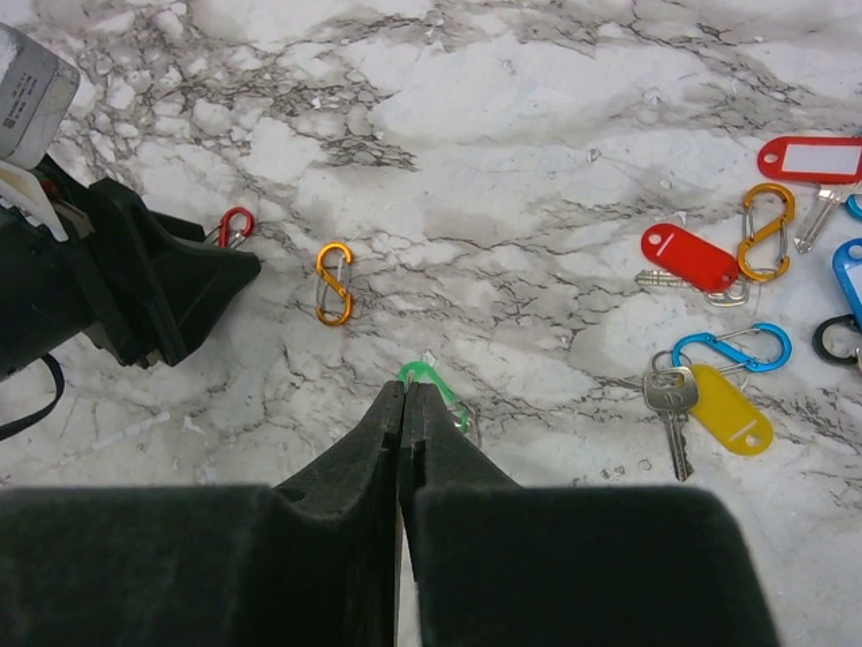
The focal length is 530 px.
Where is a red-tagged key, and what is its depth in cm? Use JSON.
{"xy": [668, 245], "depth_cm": 26.8}
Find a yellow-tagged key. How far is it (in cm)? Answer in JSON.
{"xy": [722, 410], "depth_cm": 24.2}
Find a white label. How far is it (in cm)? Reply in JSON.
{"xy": [803, 158], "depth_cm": 25.7}
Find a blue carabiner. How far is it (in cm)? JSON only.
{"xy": [710, 340], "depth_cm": 25.1}
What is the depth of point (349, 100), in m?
0.344
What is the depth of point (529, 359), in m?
0.278
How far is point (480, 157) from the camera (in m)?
0.310
